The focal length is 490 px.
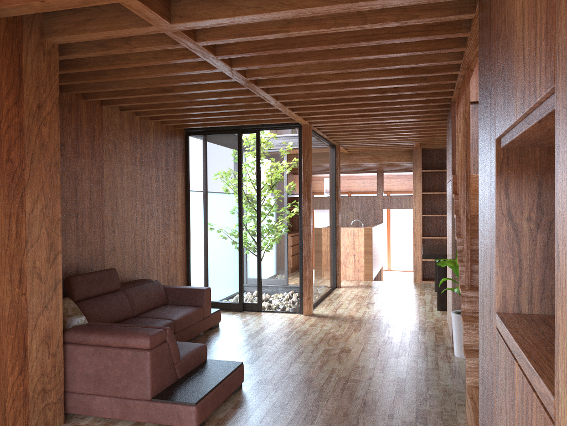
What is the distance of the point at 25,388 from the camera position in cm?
271

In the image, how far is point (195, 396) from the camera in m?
2.94

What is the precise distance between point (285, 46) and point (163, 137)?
310 cm

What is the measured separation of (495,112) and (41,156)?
241cm

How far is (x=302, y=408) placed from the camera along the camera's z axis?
10.5 feet

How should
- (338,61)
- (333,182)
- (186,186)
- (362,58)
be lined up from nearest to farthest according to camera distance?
(362,58) → (338,61) → (186,186) → (333,182)

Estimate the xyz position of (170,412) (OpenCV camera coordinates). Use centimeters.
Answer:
(-70, 115, 286)

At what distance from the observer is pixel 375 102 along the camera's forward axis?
4645 mm

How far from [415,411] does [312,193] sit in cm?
324

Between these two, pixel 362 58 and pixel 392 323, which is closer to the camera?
pixel 362 58

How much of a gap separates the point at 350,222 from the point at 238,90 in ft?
23.7

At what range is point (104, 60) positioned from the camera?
11.2 ft

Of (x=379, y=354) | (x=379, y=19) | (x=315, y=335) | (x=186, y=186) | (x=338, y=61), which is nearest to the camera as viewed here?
(x=379, y=19)

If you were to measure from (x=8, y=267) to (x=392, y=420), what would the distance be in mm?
2373

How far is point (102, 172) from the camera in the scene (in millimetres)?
4689

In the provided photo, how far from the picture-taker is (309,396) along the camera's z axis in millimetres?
3403

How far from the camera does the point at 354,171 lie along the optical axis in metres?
11.2

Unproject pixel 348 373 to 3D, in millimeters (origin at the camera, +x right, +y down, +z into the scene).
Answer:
(448, 1238, 3860)

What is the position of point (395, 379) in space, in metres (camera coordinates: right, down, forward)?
(0.78, 1.24, 3.72)

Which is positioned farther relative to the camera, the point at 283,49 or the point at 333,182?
the point at 333,182

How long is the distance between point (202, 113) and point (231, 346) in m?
2.48

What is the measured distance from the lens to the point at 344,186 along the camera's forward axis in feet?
37.1

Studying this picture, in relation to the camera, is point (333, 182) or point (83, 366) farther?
point (333, 182)
